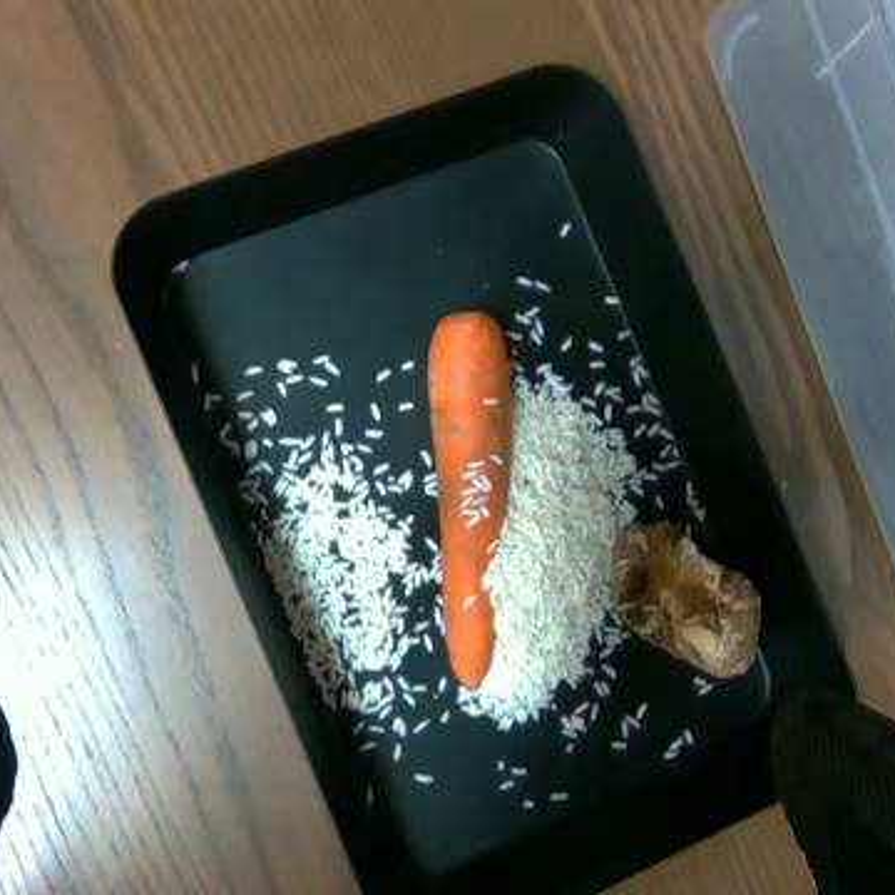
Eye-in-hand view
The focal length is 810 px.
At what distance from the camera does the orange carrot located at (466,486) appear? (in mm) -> Its depth is about 287mm.
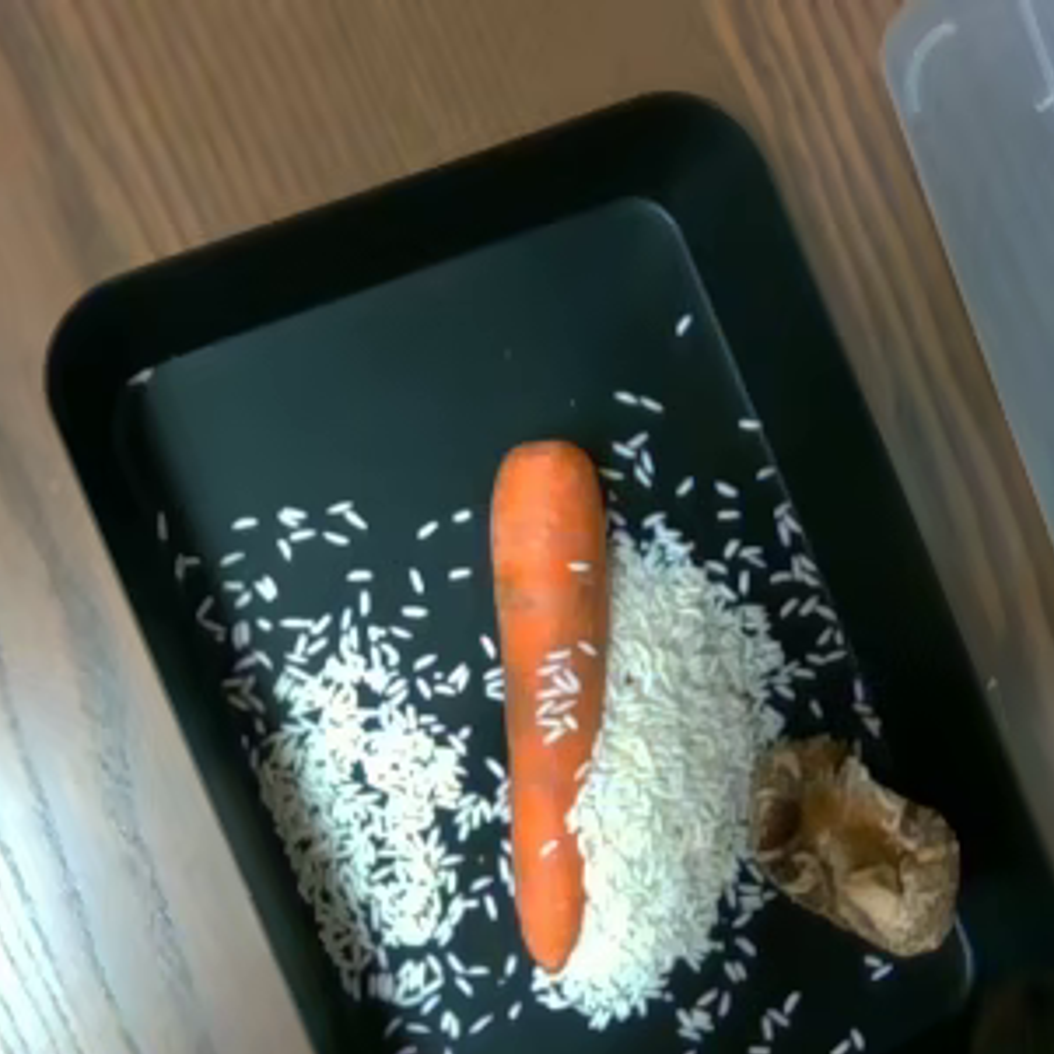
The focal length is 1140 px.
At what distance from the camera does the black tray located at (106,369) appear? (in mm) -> Its depth is about 289mm.
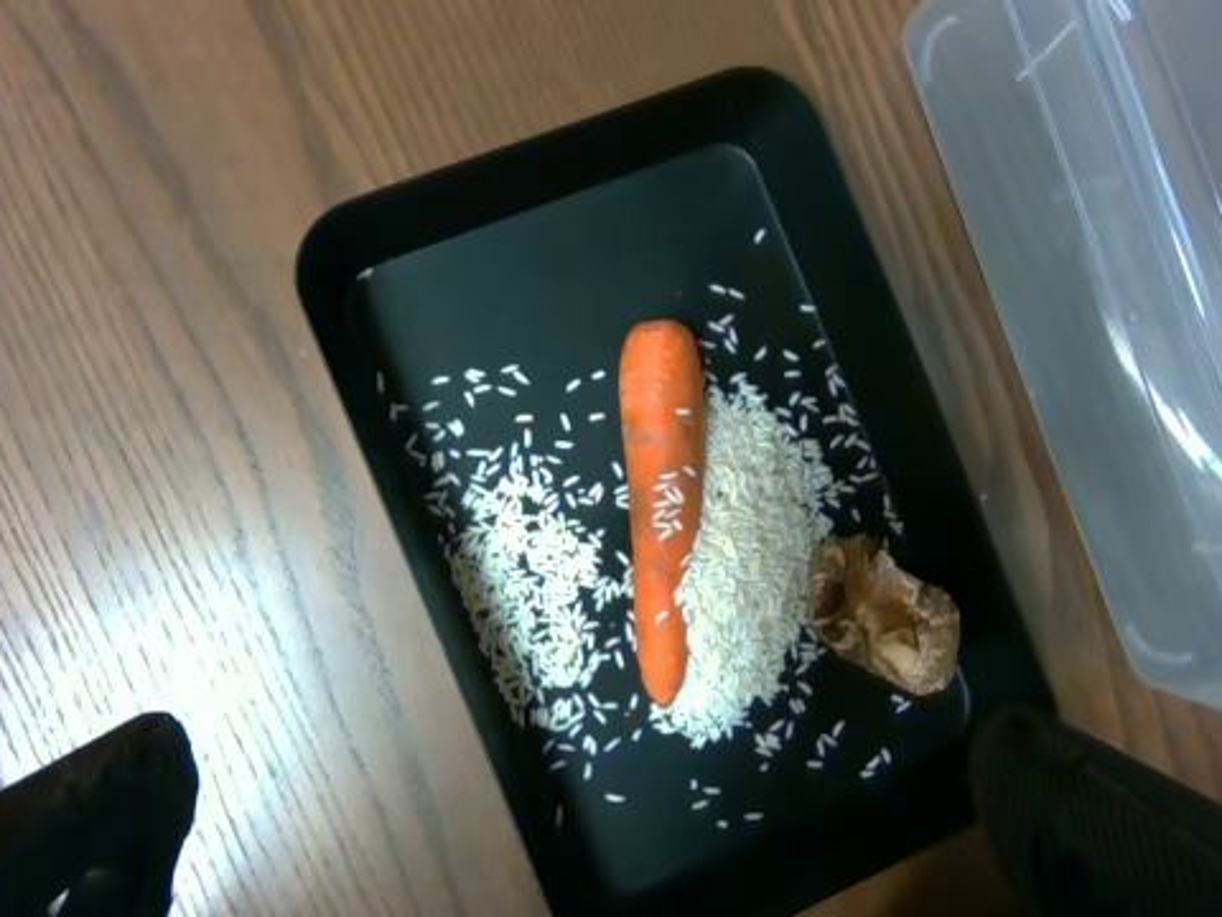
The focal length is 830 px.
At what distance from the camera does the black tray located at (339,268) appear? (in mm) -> Its depth is about 289mm.
